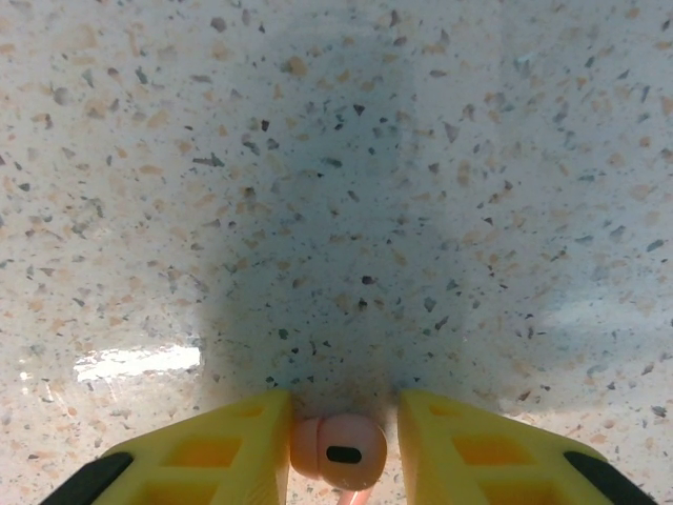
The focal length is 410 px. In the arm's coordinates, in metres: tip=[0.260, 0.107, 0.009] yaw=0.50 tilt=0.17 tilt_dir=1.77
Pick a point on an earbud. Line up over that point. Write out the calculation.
Earbud: at (342, 449)
Where the gripper would land: (344, 409)
Offset right in the image ≈ -0.001 m
Offset up in the image ≈ -0.003 m
Image right, in the arm's axes = (cos(yaw), sin(yaw)) = (cos(0.50), sin(0.50)) = (0.878, 0.479)
Image up, in the arm's axes = (-sin(yaw), cos(yaw)) = (-0.479, 0.878)
Move = offset right × image right + offset up × image up = -0.001 × (0.878, 0.479) + (-0.003) × (-0.479, 0.878) = (0.001, -0.003) m
New position = tip + move = (0.260, 0.107) + (0.001, -0.003) = (0.261, 0.104) m
Length of the move = √(0.001² + (-0.003)²) = 0.003 m
Lined up to begin with (within 0.02 m)? 0.003 < 0.02, so yes
